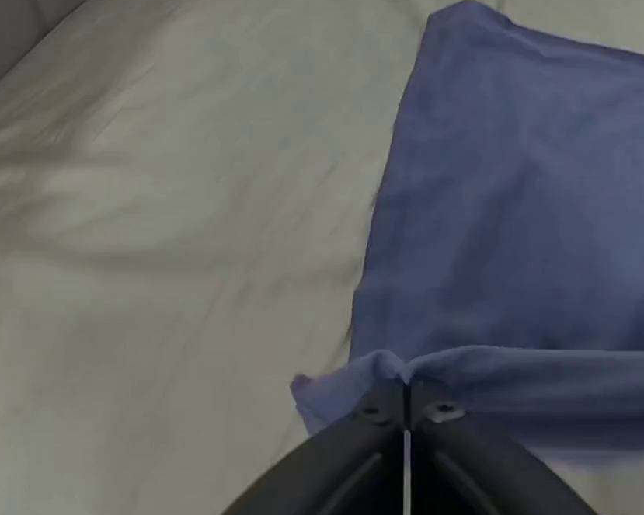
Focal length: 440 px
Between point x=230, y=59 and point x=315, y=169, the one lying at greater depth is point x=230, y=59.
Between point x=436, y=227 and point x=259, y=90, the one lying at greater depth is point x=259, y=90.
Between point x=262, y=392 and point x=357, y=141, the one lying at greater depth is point x=357, y=141.
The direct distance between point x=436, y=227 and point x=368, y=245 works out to 0.04 m.
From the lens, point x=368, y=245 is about 0.26 m away.
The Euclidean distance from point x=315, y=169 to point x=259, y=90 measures 0.11 m.
